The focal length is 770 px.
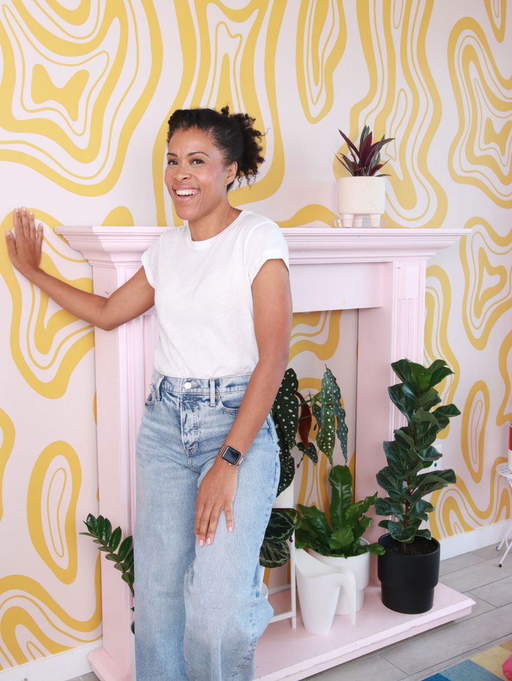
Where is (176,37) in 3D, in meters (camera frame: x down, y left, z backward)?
(-0.86, 0.23, -2.18)

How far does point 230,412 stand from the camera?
5.45ft

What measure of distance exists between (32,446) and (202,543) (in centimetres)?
72

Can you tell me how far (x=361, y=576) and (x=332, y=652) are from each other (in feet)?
0.94

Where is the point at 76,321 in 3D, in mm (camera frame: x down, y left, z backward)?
(-54, 494, -2115)

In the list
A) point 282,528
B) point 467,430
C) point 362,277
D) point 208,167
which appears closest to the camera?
point 208,167

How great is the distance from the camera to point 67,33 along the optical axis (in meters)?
2.00

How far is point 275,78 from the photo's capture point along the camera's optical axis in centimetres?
238

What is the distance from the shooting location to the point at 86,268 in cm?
211

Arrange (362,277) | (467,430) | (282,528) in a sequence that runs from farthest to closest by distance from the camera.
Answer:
(467,430) > (362,277) > (282,528)

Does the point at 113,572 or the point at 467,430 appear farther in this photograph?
the point at 467,430

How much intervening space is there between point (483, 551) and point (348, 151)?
1.71 meters

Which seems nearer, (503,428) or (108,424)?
(108,424)

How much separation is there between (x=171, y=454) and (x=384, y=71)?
161cm

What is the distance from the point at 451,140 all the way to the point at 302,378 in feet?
3.49

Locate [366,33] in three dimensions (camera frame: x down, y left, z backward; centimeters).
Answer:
(-102, -37, -257)

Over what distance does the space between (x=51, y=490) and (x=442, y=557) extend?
1.64 metres

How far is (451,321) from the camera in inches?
116

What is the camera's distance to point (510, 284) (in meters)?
3.13

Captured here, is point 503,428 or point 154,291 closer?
point 154,291

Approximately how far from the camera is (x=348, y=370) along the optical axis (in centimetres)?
270

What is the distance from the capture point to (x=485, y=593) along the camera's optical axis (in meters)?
2.74

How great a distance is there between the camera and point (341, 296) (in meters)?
2.43
